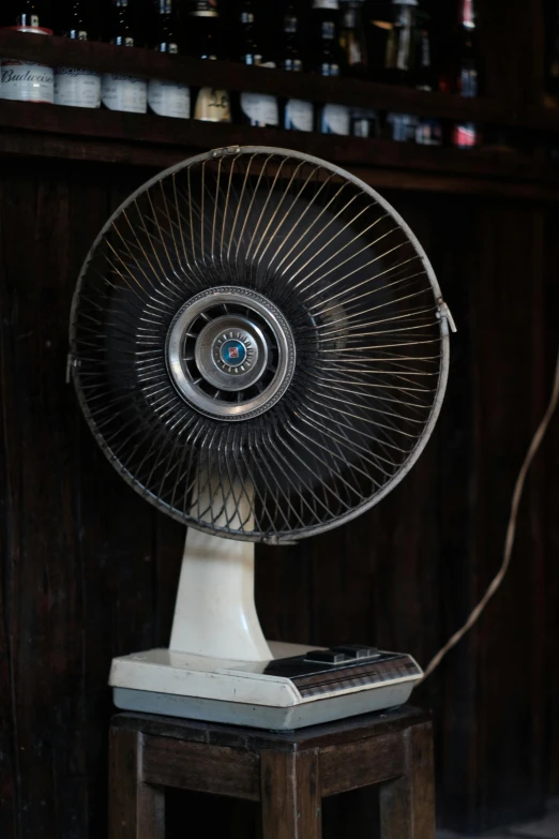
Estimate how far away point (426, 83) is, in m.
2.449
